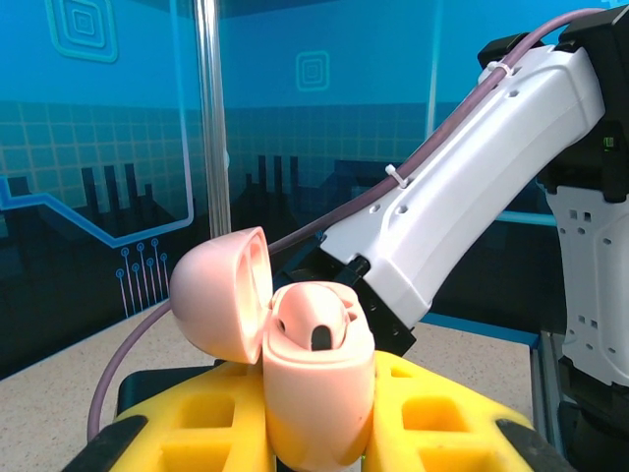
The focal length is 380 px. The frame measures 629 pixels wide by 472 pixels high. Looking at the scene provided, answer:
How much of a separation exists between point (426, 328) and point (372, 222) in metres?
0.56

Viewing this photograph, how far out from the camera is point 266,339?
0.07 metres

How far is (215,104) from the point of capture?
0.89m

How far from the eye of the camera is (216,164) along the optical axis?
92.7 centimetres

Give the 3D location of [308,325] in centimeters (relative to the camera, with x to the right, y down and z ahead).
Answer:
(-0.1, 1.5, 6.3)

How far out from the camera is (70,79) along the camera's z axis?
2.073 feet

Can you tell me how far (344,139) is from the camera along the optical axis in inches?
31.12

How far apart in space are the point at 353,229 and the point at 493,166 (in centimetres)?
8.5

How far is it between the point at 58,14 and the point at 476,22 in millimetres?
680

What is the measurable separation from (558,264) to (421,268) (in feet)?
1.95

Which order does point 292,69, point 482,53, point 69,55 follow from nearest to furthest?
point 482,53
point 69,55
point 292,69

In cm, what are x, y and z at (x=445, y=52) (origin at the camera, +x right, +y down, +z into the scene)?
(23.0, -32.0, 66.5)

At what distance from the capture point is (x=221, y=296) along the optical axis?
6.2cm

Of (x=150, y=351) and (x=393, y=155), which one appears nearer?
(x=150, y=351)

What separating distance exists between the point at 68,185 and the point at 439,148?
658mm

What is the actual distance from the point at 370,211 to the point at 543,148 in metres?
0.11

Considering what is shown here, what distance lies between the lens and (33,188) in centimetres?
60.3

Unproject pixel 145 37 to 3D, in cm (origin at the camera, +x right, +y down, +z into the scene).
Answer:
(-33.1, -38.9, 74.5)

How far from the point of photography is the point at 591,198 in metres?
0.28

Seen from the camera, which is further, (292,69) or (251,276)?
(292,69)

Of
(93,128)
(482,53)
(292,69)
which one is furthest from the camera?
(292,69)

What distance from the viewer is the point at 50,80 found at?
606 mm

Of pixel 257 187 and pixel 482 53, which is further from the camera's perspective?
pixel 257 187
